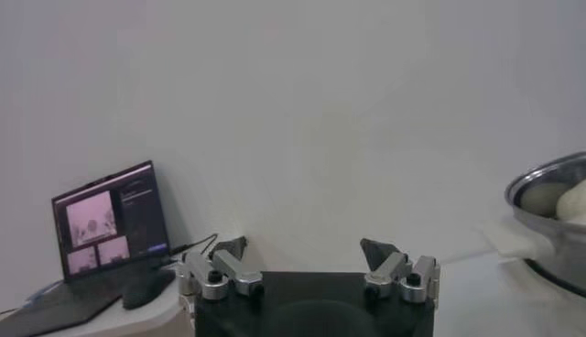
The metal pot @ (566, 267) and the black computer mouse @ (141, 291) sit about 58.1 cm from each other.
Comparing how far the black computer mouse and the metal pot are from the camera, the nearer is the metal pot.
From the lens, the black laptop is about 79.8 cm away.
